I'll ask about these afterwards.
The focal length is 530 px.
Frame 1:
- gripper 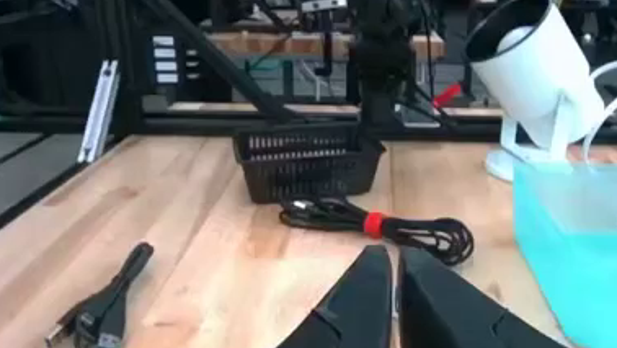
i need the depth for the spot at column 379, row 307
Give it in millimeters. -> 76 mm.
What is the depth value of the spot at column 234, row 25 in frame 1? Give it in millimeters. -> 1931 mm.
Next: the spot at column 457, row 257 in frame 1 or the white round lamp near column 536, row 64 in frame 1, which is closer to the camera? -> The spot at column 457, row 257 in frame 1.
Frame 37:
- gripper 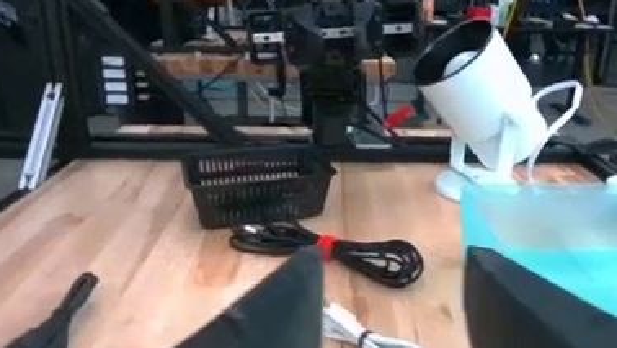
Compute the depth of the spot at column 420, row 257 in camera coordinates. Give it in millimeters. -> 447 mm.
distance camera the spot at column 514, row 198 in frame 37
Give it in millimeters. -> 485 mm.
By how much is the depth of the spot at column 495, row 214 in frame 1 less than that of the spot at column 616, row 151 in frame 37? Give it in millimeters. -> 198 mm.
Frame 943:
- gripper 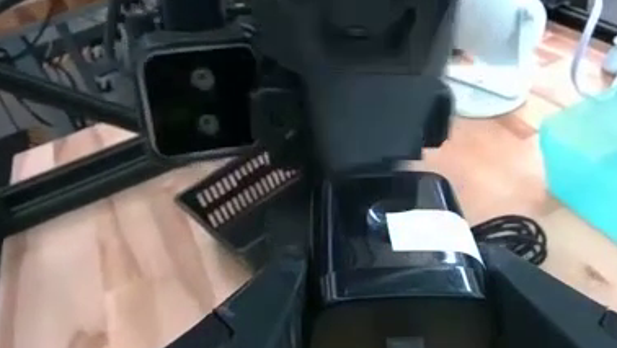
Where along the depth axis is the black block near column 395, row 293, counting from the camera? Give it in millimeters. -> 85 mm.
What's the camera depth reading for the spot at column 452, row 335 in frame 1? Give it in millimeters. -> 67 mm.
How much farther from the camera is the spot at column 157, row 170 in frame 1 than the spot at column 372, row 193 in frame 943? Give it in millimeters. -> 552 mm.
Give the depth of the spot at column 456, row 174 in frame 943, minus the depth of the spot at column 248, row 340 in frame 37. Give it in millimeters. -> 435 mm.
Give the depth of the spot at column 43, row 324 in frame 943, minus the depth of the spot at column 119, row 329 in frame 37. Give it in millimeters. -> 73 mm.
